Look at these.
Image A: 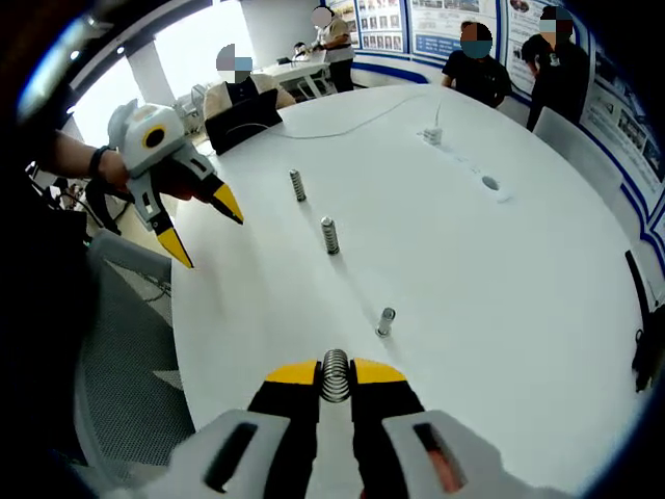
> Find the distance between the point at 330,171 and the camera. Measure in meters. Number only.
0.380
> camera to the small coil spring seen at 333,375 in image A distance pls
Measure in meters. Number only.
0.101
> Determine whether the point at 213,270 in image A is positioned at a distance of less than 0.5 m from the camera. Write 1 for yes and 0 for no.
1
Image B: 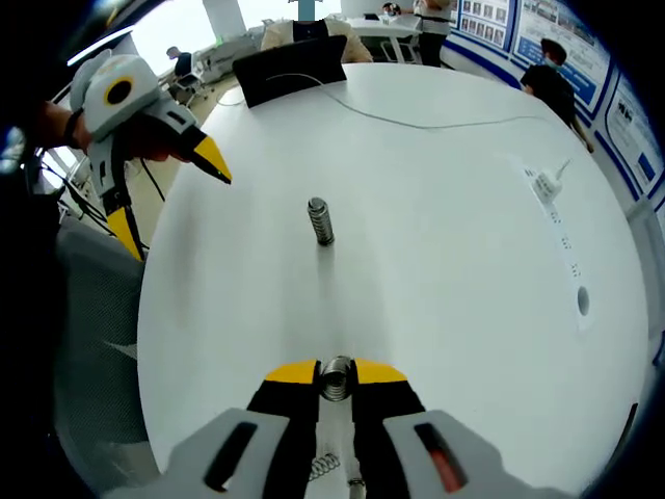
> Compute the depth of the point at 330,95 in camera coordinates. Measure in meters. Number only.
0.340
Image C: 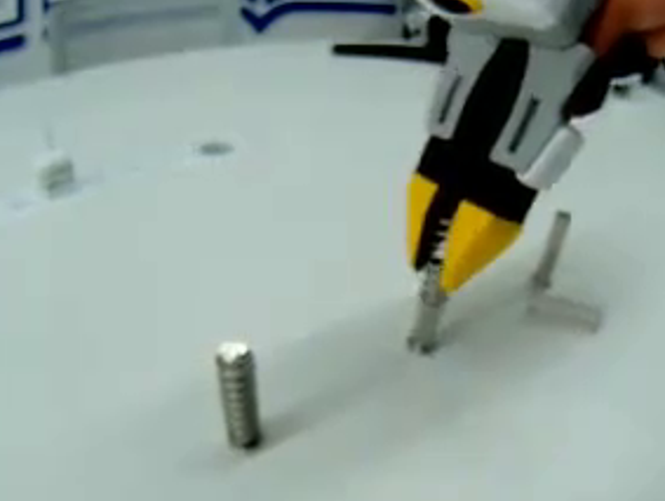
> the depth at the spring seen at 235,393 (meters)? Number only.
0.192
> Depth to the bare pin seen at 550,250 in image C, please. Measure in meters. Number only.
0.322
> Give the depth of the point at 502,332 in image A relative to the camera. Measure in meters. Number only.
0.194
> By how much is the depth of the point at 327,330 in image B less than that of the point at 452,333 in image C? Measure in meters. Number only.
0.115
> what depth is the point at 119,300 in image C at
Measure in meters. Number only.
0.299
